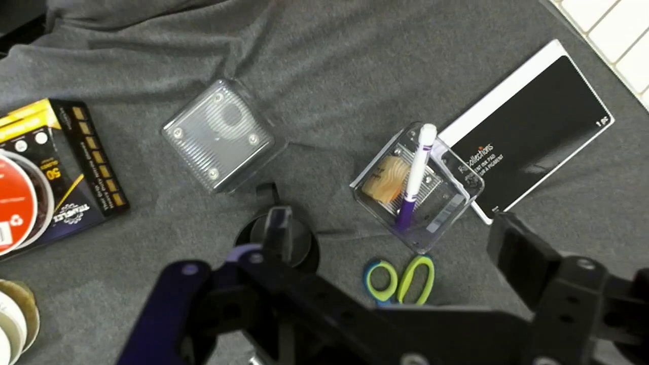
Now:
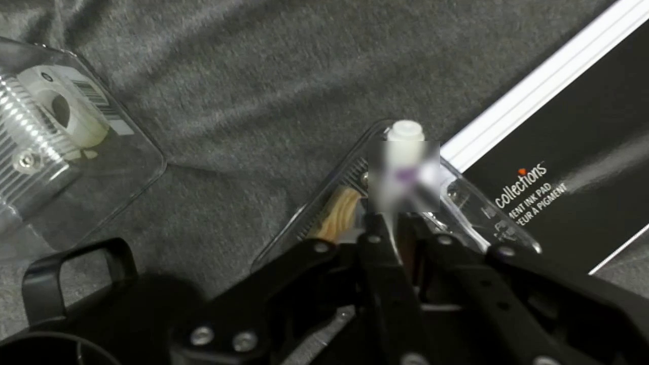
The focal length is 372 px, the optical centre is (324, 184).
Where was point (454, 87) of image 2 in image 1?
[445, 101]
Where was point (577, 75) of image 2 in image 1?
[510, 96]
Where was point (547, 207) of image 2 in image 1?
[493, 167]
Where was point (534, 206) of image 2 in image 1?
[486, 166]
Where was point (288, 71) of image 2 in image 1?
[356, 92]
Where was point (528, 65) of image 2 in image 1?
[485, 90]
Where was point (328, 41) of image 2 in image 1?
[378, 75]
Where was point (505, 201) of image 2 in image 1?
[471, 163]
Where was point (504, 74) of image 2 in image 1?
[472, 95]
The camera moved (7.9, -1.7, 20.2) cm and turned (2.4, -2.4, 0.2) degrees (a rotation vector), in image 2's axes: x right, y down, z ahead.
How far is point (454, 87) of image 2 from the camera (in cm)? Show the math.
Match in image 1: (445, 101)
Lens distortion: small
With the camera's turn undone = (445, 101) rotated by (-2.4, 2.4, -0.2) degrees = (461, 116)
Shift in y = 116 - 87 = 29 px
Pixels from centre = 116 - 184 = -68 px
Depth = (focal length * move down - pixels from centre * move ahead) / shift = (372 * (-1.7) - (-68) * 20.2) / 29 = (-632.4 - (-1373.6)) / 29 = 741.2 / 29 = 25.6 cm
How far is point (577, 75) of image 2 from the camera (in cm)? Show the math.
Match in image 1: (510, 96)
Lens distortion: small
With the camera's turn undone = (510, 96) rotated by (-2.4, 2.4, -0.2) degrees = (528, 110)
Shift in x = 528 - 577 = -49 px
Pixels from centre = 528 - 324 = 204 px
Depth = (focal length * move right - pixels from centre * move ahead) / shift = (372 * 7.9 - 204 * 20.2) / (-49) = (2938.8 - 4120.8) / (-49) = -1182 / (-49) = 24.1 cm
